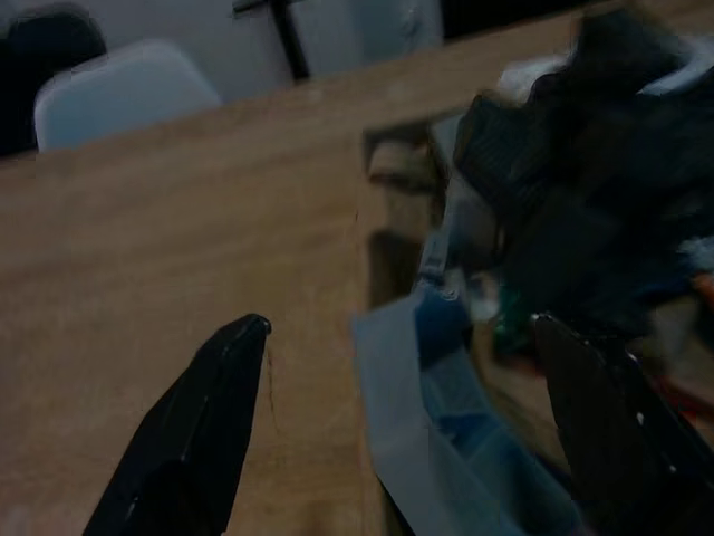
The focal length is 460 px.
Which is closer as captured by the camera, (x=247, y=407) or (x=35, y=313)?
(x=247, y=407)

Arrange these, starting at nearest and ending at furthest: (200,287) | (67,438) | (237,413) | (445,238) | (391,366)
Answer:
(237,413), (391,366), (445,238), (67,438), (200,287)

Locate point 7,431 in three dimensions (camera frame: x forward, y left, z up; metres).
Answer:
(0.277, 0.217, -0.103)

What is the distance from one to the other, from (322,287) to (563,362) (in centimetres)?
21.4

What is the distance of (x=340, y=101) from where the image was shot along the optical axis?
0.497m

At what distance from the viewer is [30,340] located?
13.11 inches

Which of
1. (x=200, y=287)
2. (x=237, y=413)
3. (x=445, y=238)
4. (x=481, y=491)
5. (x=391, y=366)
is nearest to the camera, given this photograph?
(x=237, y=413)

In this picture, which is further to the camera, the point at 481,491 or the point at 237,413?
the point at 481,491

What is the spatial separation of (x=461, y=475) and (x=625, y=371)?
74 millimetres

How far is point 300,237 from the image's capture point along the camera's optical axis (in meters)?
0.339

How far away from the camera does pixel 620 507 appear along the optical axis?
71 mm

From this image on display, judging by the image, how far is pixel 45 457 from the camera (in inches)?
10.16

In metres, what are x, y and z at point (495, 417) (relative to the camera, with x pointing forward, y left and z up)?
(0.171, -0.051, -0.058)

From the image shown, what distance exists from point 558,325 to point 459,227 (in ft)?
0.352

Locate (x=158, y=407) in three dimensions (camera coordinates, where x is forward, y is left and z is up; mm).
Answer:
(76, 34, -24)

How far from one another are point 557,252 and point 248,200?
0.301m

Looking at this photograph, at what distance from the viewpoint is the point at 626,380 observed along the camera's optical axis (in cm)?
7.6

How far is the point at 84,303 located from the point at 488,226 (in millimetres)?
315

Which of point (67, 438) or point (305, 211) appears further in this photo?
point (305, 211)

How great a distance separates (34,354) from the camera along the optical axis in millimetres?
322

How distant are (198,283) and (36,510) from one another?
0.520 ft

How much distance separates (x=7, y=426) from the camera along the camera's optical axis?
11.02 inches

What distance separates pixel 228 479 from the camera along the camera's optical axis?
0.078 meters
